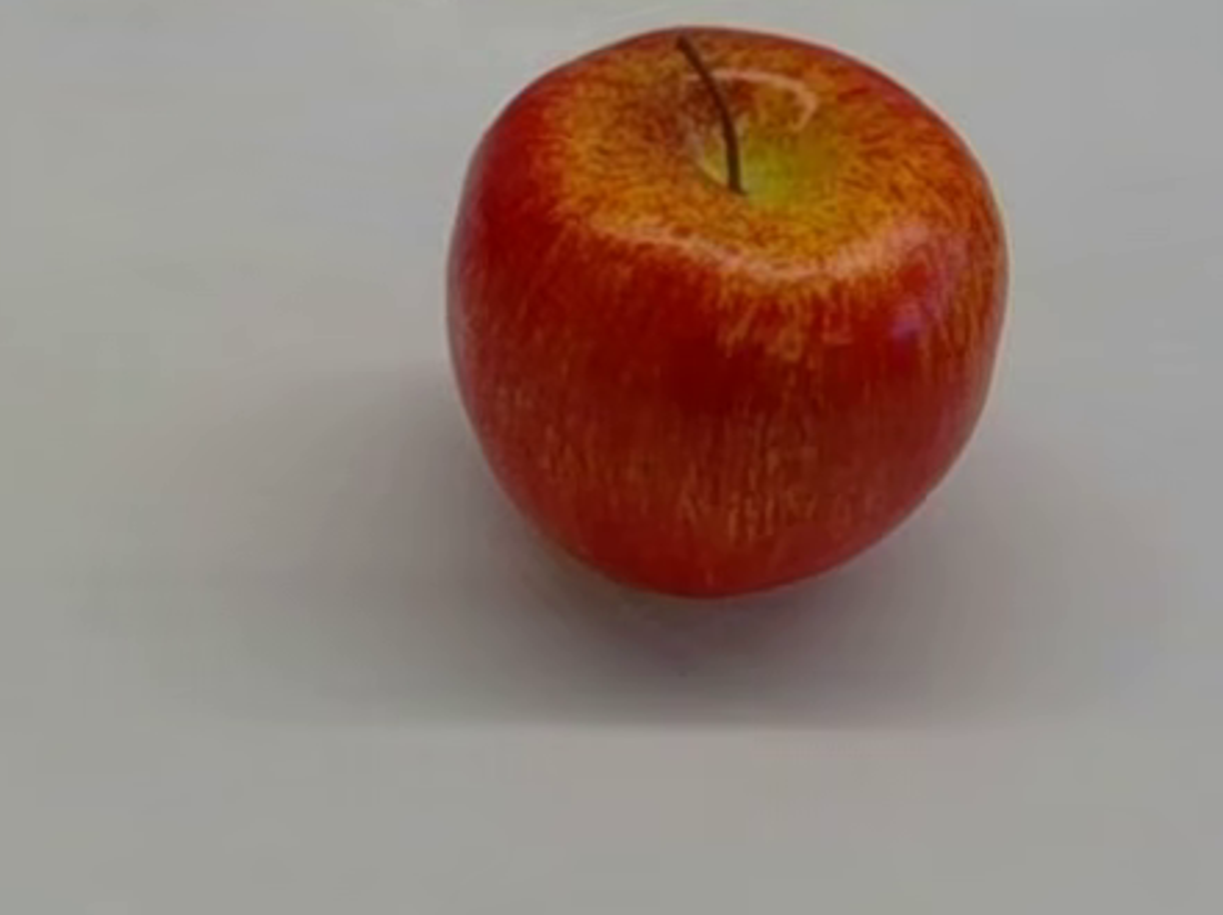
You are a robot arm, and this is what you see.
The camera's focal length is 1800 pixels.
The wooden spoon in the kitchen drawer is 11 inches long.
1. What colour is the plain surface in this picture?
Light grey
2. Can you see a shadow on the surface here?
Yes, there is
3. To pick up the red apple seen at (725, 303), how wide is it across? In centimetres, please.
7.9
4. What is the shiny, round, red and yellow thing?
An apple
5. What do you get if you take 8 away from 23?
15
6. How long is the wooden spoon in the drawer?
The wooden spoon is 11 inches long.
